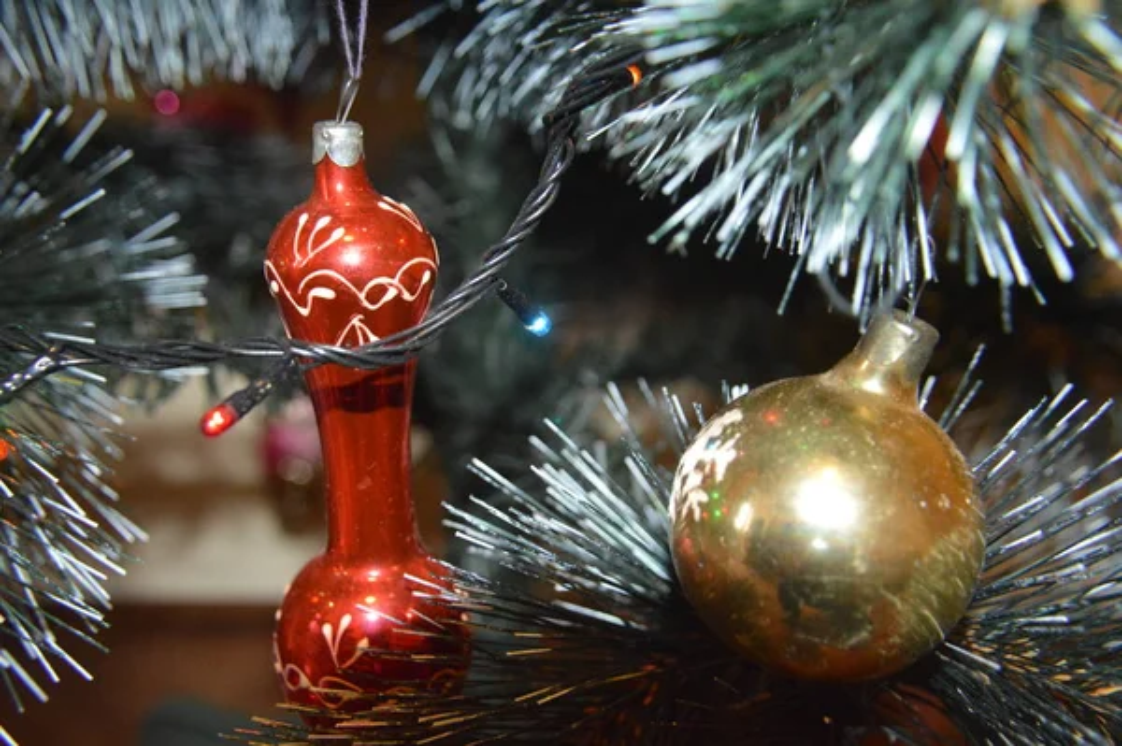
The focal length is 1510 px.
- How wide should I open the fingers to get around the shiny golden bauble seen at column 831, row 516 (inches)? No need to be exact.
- I'd say 2 inches.
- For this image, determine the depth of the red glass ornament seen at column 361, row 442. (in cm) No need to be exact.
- I'd estimate 28 centimetres.
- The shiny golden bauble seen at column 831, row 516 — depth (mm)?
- It's about 235 millimetres away.
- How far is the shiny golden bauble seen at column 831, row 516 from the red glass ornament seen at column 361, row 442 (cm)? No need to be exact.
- Around 9 centimetres.
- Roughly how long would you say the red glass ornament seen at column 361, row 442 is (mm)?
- It's 104 millimetres long.
